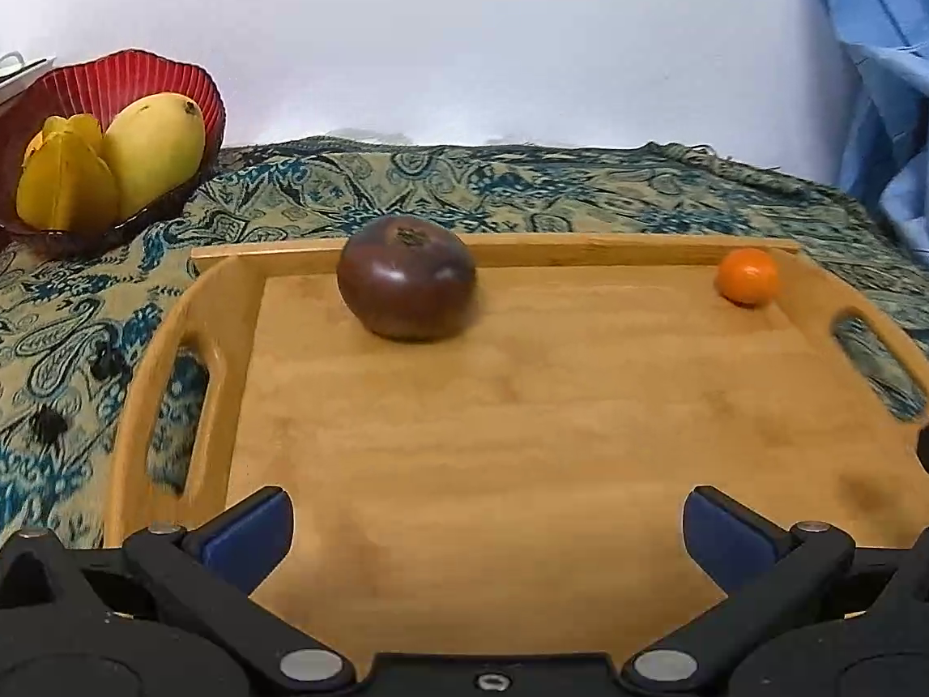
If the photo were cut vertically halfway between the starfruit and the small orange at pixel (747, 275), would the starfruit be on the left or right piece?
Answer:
left
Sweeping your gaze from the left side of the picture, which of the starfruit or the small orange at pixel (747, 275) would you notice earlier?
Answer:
the starfruit
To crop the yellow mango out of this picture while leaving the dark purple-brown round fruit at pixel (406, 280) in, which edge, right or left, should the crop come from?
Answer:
left
